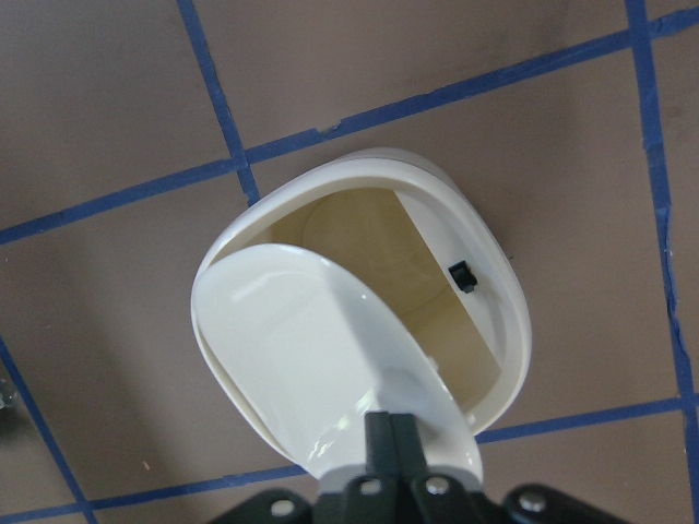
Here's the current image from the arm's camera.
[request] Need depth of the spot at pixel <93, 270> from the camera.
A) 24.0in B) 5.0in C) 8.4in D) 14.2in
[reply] D
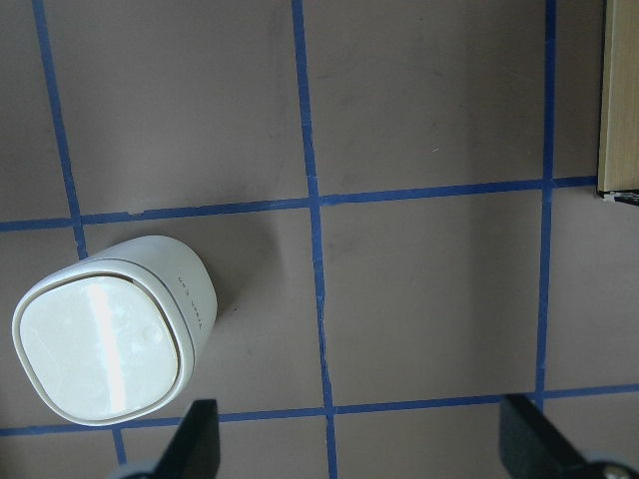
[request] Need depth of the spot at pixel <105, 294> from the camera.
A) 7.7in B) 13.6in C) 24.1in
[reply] B
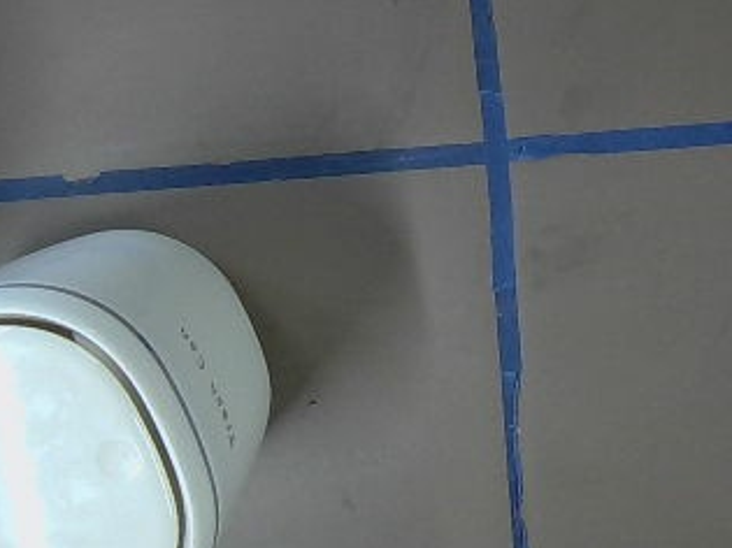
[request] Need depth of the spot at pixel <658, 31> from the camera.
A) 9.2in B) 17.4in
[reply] B
